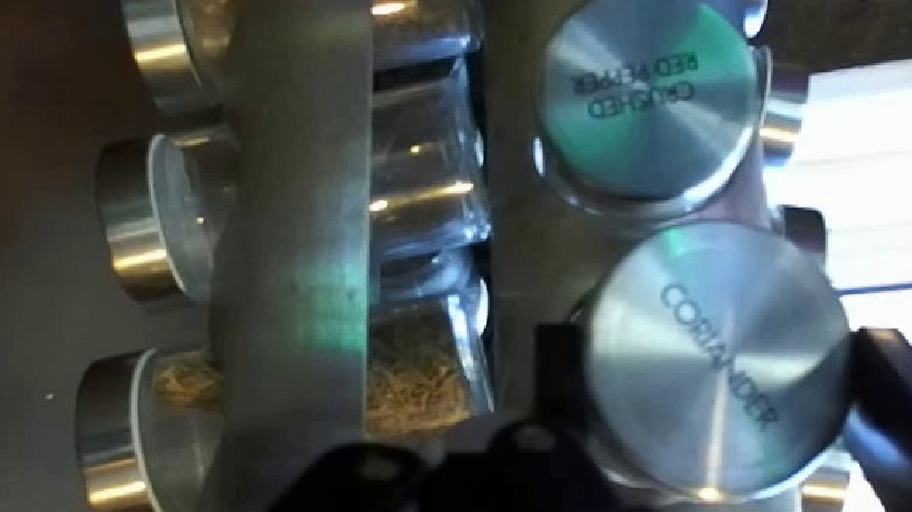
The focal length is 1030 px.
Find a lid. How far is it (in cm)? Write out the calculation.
Location: (714, 314)
Edge pixels: (714, 222), (721, 499)
Apparent size = sqrt((721 - 714)^2 + (499 - 222)^2) = 277 px
Physical size: about 4.1 cm
Distance = focal length * physical size / apparent size = 1030 * 4.1 / 277 = 15.2 cm
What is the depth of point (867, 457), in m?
0.16
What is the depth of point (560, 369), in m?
0.15
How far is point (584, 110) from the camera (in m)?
0.17
